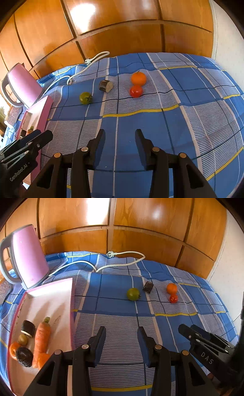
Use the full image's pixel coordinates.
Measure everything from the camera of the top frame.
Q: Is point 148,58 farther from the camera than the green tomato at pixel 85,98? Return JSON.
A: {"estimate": true}
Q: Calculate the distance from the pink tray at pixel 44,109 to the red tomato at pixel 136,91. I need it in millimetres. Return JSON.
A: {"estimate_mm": 274}
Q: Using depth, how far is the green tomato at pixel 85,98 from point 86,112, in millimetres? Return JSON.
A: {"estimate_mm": 34}
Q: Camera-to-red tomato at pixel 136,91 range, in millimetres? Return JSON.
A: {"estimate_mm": 200}
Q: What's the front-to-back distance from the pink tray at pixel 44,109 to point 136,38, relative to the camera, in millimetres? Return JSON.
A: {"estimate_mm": 107}
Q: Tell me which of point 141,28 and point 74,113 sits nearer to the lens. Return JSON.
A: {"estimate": "point 74,113"}
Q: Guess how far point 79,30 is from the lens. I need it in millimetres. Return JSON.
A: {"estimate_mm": 287}
